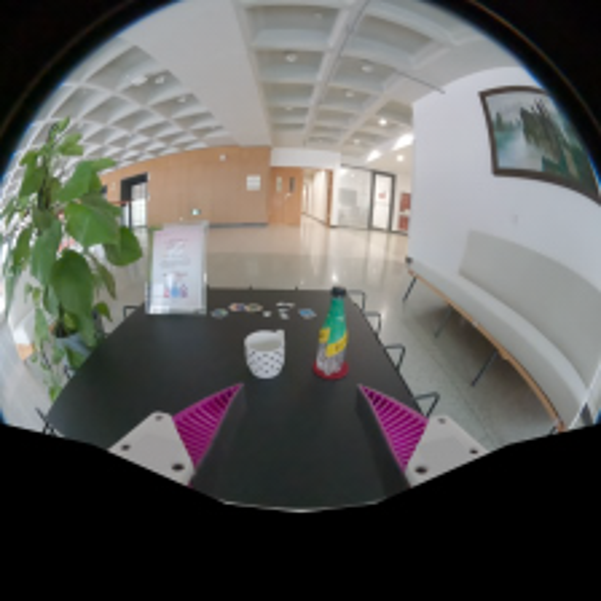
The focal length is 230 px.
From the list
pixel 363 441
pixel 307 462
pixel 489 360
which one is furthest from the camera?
pixel 489 360

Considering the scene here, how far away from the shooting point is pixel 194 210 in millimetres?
7111

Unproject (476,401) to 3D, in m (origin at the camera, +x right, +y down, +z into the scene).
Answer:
(0.869, 0.502, 0.824)

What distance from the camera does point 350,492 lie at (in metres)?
0.261

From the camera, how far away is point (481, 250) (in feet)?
5.212

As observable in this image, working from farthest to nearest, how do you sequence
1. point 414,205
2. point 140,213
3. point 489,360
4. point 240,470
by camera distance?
point 140,213 → point 414,205 → point 489,360 → point 240,470

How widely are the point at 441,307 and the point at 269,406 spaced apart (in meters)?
2.111

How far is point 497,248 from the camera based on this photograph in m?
1.372

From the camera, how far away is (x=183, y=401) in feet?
1.365

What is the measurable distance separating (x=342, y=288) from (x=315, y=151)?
822.9 cm

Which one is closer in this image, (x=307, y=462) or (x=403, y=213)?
(x=307, y=462)

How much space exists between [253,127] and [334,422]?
615.0cm

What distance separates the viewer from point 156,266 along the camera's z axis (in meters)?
0.748

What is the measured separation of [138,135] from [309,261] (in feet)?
18.398

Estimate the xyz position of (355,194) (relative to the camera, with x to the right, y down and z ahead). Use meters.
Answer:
(1.941, -3.742, 7.606)

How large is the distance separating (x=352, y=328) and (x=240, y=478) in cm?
58.6

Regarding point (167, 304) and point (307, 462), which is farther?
point (167, 304)

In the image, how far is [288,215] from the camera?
7858 mm

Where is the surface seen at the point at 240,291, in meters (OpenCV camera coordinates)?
(-0.265, -0.038, 1.004)

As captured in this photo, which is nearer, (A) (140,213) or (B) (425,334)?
(B) (425,334)

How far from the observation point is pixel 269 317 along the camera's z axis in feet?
2.621

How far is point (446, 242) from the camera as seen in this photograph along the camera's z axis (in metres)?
2.473

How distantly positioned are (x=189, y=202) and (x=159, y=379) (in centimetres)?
822.4
